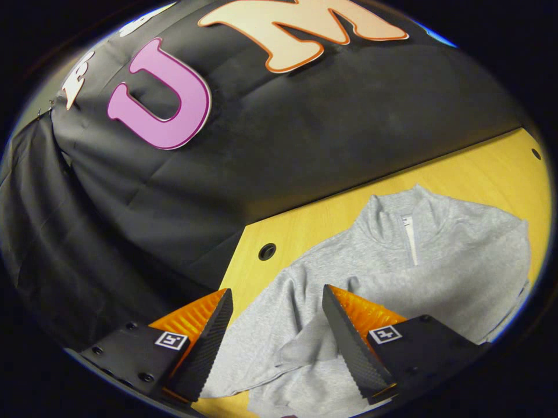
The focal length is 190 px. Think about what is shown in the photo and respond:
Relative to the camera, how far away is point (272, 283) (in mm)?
308

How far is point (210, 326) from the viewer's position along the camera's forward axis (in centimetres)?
8.0

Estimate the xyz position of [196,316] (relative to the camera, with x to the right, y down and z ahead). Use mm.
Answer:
(-51, 76, 90)

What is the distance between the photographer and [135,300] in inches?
20.18

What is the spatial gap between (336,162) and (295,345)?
0.373 m

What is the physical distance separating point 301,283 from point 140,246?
0.583 metres

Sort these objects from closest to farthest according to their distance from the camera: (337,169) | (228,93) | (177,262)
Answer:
(228,93)
(337,169)
(177,262)

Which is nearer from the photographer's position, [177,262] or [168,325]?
[168,325]

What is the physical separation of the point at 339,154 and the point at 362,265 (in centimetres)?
24.7

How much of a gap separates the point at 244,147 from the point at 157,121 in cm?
22.4

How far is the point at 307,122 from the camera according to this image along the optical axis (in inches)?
12.45

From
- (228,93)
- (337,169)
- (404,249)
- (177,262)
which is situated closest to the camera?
(404,249)

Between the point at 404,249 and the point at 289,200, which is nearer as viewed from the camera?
the point at 404,249

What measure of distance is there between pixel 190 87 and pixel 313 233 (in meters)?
0.439

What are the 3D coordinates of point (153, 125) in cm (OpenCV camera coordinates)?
(-28.4, -22.0, 31.2)

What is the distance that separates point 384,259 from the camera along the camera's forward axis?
221 millimetres

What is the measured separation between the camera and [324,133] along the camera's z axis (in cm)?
32.6

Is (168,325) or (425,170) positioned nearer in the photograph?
(168,325)

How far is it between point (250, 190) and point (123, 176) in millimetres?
362

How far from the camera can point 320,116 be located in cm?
30.2

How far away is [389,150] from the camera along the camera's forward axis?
12.54 inches

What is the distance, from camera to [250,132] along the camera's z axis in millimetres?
354

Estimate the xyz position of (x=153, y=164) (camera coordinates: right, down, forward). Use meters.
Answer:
(-0.309, -0.129, 0.371)
